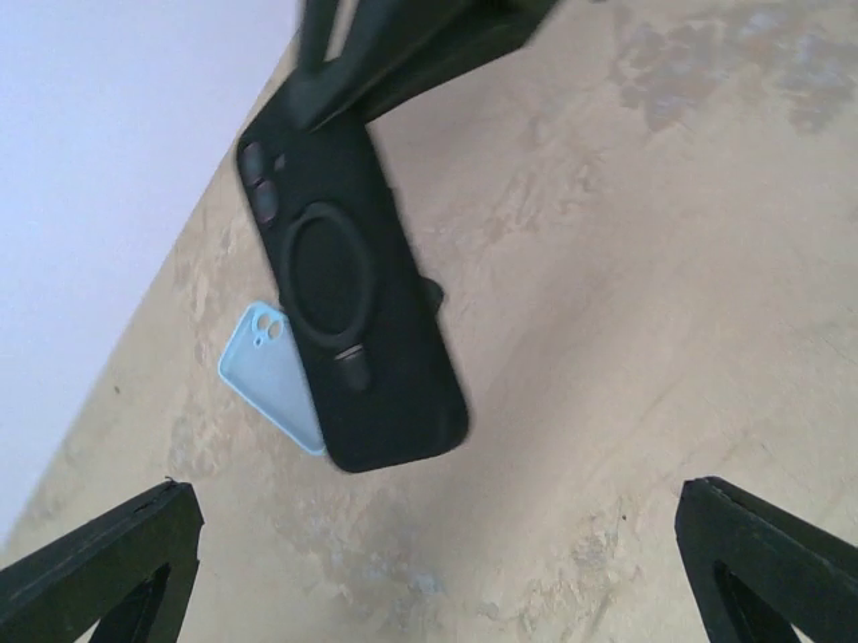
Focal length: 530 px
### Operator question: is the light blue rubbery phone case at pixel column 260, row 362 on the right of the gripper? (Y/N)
N

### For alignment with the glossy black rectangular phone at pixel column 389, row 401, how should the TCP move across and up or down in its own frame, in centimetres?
1.6cm to the left and 2.9cm down

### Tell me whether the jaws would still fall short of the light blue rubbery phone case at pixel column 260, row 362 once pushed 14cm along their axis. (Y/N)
Y

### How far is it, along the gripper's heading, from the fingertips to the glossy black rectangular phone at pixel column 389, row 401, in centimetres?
7.8cm

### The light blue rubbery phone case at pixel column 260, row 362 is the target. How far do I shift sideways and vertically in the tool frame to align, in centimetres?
14.9cm to the left and 15.1cm down

